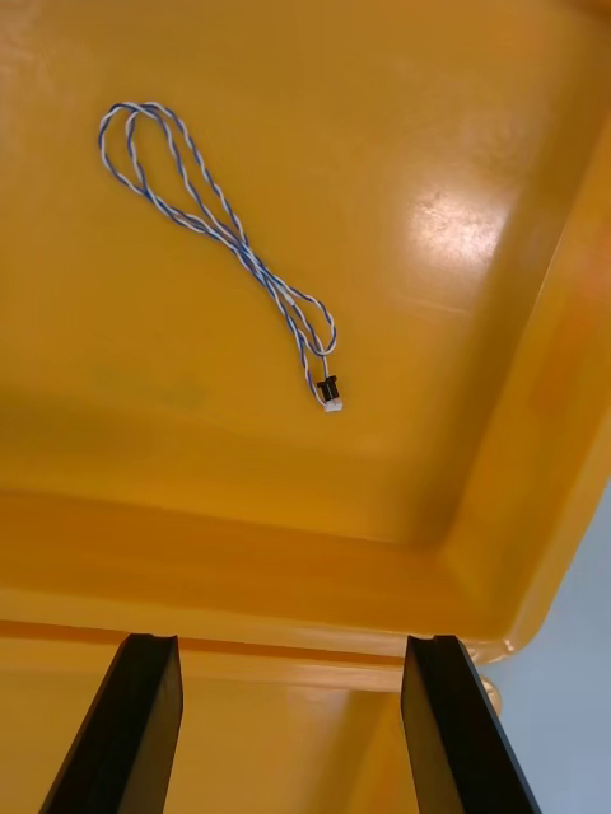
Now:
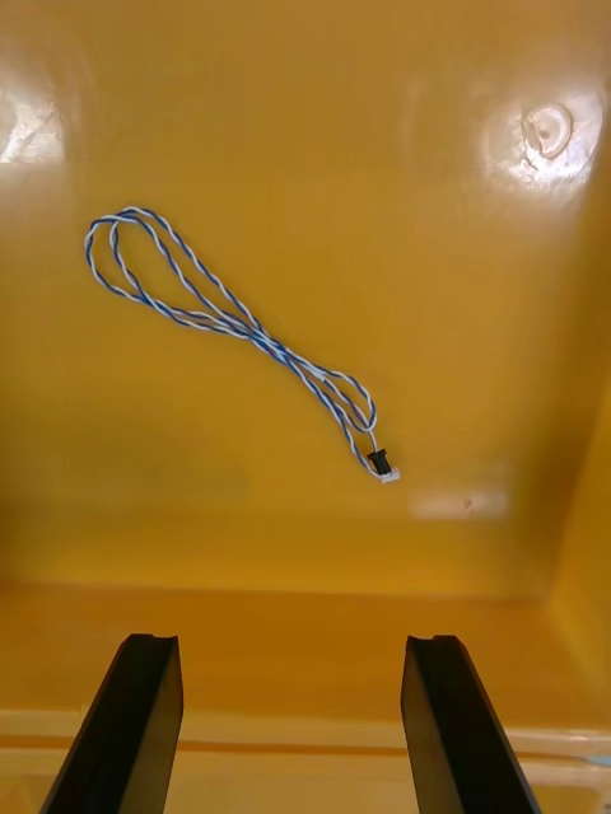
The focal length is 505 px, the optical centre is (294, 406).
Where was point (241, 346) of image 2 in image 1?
[226, 257]
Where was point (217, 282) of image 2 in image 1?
[218, 193]
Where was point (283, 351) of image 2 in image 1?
[263, 269]
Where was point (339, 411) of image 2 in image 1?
[301, 337]
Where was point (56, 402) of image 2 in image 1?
[30, 277]
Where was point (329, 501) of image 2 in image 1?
[275, 424]
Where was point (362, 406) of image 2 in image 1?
[321, 333]
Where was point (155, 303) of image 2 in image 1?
[156, 199]
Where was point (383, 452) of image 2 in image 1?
[333, 378]
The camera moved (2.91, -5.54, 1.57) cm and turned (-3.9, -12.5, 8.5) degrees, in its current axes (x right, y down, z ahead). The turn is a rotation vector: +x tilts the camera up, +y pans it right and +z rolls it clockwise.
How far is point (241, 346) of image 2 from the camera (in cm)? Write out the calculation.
Match in image 1: (226, 257)
Lens distortion: small
With the camera's turn undone = (226, 257) rotated by (3.9, 12.5, -8.5) degrees = (312, 224)
Shift in y = 224 - 346 = -122 px
Pixels from centre = 224 - 406 = -182 px
Depth = (focal length * move down - pixels from centre * move ahead) / shift = (505 * (-5.54) - (-182) * 1.57) / (-122) = (-2797.7 - (-285.74)) / (-122) = -2511.96 / (-122) = 20.6 cm
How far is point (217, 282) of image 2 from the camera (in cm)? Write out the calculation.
Match in image 1: (218, 193)
Lens distortion: small
With the camera's turn undone = (218, 193) rotated by (3.9, 12.5, -8.5) degrees = (294, 161)
Shift in y = 161 - 282 = -121 px
Pixels from centre = 161 - 406 = -245 px
Depth = (focal length * move down - pixels from centre * move ahead) / shift = (505 * (-5.54) - (-245) * 1.57) / (-121) = (-2797.7 - (-384.65)) / (-121) = -2413.05 / (-121) = 19.9 cm
